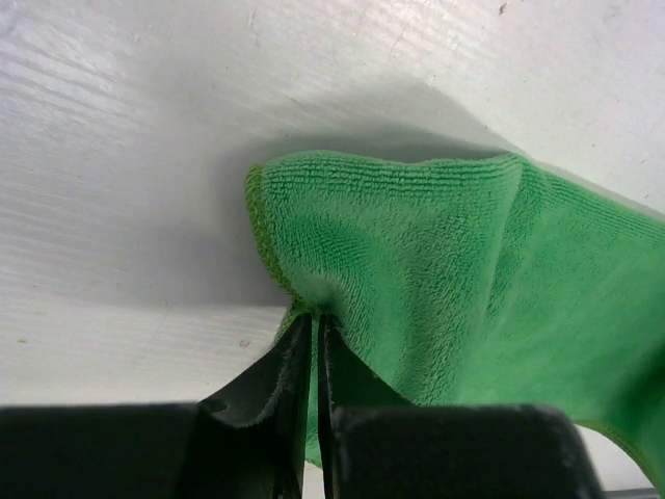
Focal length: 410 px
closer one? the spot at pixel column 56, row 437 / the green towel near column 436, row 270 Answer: the spot at pixel column 56, row 437
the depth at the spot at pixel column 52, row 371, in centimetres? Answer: 14.5 centimetres
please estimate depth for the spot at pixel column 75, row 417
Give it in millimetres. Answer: 33 millimetres
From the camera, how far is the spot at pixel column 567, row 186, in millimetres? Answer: 155 millimetres
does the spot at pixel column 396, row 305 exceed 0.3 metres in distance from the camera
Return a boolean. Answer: false
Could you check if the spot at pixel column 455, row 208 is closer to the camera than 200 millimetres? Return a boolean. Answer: true
